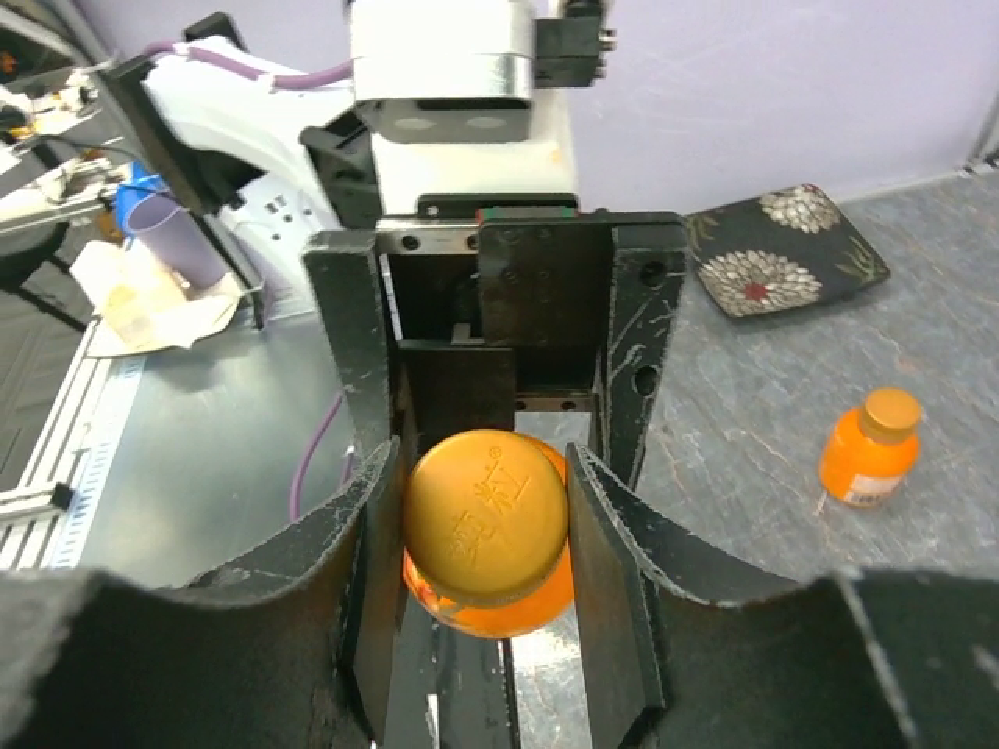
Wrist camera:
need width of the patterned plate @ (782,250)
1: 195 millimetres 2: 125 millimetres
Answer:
1
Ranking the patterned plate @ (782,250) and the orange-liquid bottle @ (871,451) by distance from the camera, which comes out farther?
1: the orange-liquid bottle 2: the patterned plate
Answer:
2
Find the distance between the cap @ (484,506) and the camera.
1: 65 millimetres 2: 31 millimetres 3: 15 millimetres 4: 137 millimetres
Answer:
4
